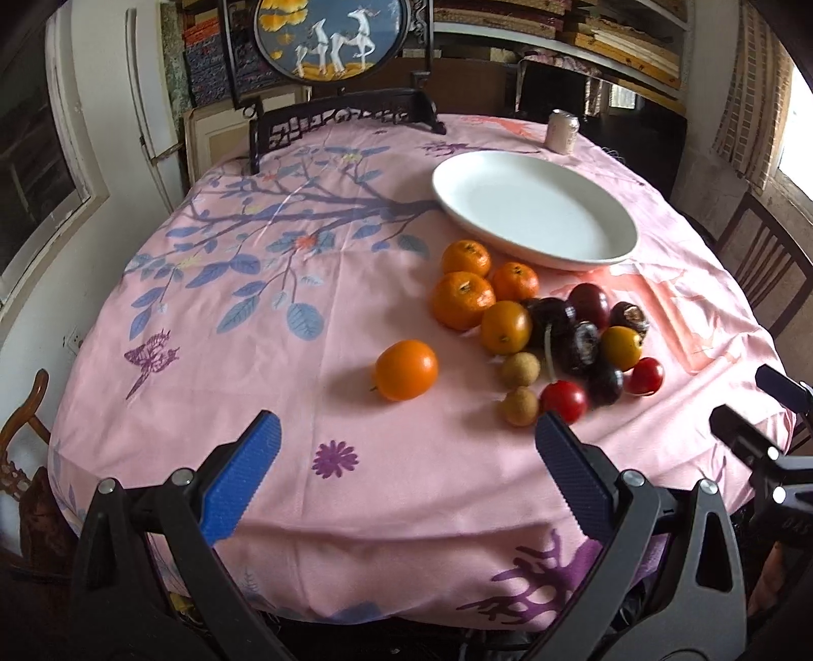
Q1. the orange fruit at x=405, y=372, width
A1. Around 4.0 centimetres.

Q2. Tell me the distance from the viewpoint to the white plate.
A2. Around 34.2 centimetres.

